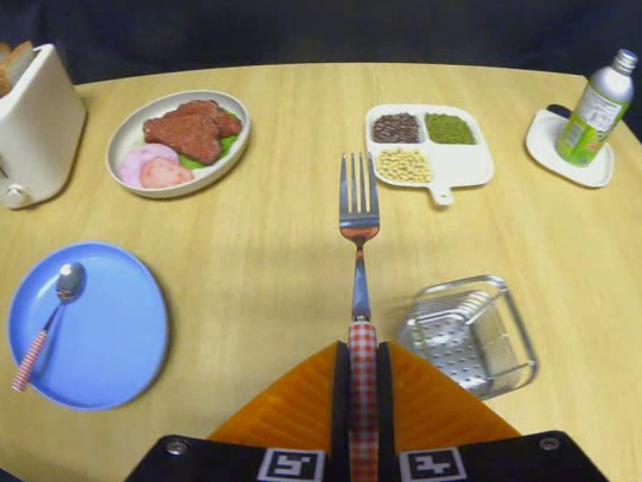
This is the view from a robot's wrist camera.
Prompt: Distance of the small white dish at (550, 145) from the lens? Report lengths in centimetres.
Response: 48.8 cm

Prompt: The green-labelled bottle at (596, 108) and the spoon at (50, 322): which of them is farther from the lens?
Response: the green-labelled bottle

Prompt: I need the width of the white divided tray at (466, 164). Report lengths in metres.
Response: 0.148 m

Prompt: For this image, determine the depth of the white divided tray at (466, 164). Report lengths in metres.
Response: 0.446 m

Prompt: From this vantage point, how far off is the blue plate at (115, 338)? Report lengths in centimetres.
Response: 27.9 cm

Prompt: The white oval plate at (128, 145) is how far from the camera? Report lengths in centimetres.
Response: 45.2 cm

